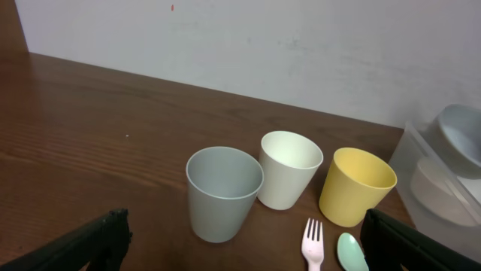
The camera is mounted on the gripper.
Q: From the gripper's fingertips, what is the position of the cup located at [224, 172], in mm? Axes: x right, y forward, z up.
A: (-20, 192, -9)
